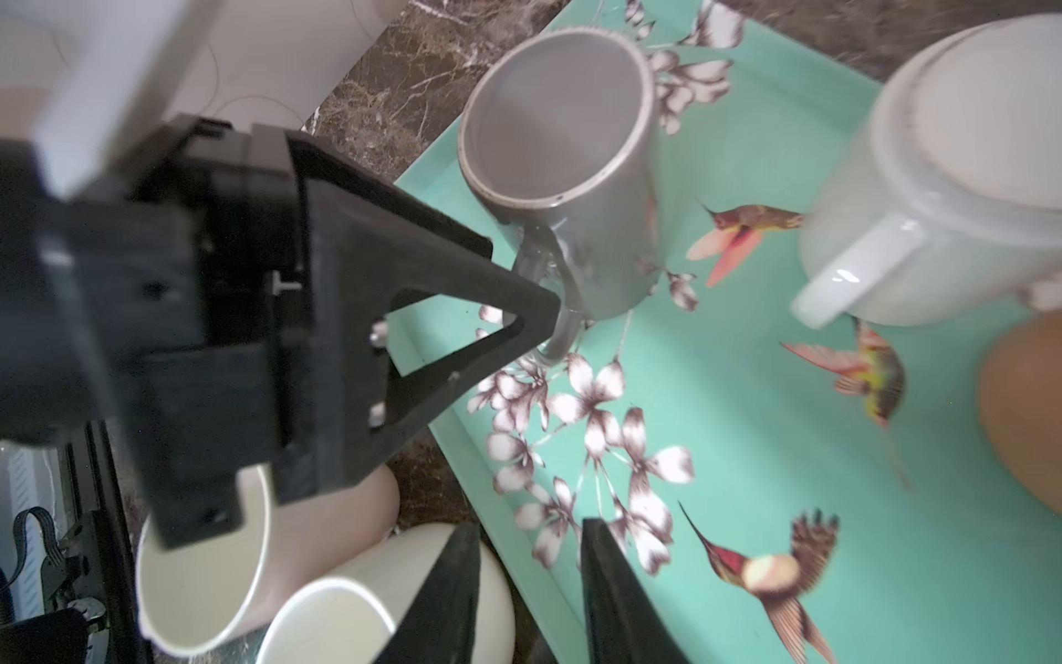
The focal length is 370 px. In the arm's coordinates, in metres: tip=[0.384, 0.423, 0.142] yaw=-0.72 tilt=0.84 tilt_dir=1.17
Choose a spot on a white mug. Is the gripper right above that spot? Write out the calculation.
White mug: at (935, 217)
Going straight down, the gripper lands at: (600, 496)
Error right in the picture ≈ 0.127 m
Error up in the picture ≈ 0.089 m
Picture right, in the arm's axes = (cos(yaw), sin(yaw)) = (cos(-0.72), sin(-0.72)) = (0.752, -0.659)
Picture up, in the arm's axes = (-sin(yaw), cos(yaw)) = (0.659, 0.752)
Move = error right × picture right + error up × picture up = 0.127 × (0.752, -0.659) + 0.089 × (0.659, 0.752) = (0.154, -0.017) m
Goal = tip + move = (0.384, 0.423) + (0.154, -0.017) = (0.538, 0.406) m
Length of the move = √(0.154² + (-0.017)²) = 0.155 m
Lined up (within 0.02 m)? 0.155 ≥ 0.02, so no
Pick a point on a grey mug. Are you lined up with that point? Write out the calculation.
Grey mug: at (562, 224)
Going straight down, the gripper lands at: (600, 496)
Error right in the picture ≈ 0.009 m, after correcting for the viewing angle (in raw pixels, the point is left of the landing spot)
Error up in the picture ≈ 0.093 m
Picture right, in the arm's axes = (cos(yaw), sin(yaw)) = (cos(-0.72), sin(-0.72)) = (0.752, -0.659)
Picture up, in the arm's axes = (-sin(yaw), cos(yaw)) = (0.659, 0.752)
Move = error right × picture right + error up × picture up = 0.009 × (0.752, -0.659) + 0.093 × (0.659, 0.752) = (0.068, 0.064) m
Goal = tip + move = (0.384, 0.423) + (0.068, 0.064) = (0.452, 0.487) m
Length of the move = √(0.068² + 0.064²) = 0.093 m
Lined up (within 0.02 m)? 0.093 ≥ 0.02, so no
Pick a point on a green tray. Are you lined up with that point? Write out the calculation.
Green tray: at (942, 579)
Going straight down, the gripper lands at: (600, 496)
Error right in the picture ≈ 0.140 m
Error up in the picture ≈ -0.026 m
Picture right, in the arm's axes = (cos(yaw), sin(yaw)) = (cos(-0.72), sin(-0.72)) = (0.752, -0.659)
Picture up, in the arm's axes = (-sin(yaw), cos(yaw)) = (0.659, 0.752)
Move = error right × picture right + error up × picture up = 0.140 × (0.752, -0.659) + (-0.026) × (0.659, 0.752) = (0.088, -0.112) m
Goal = tip + move = (0.384, 0.423) + (0.088, -0.112) = (0.472, 0.311) m
Length of the move = √(0.088² + (-0.112)²) = 0.142 m
Lined up (within 0.02 m)? 0.142 ≥ 0.02, so no
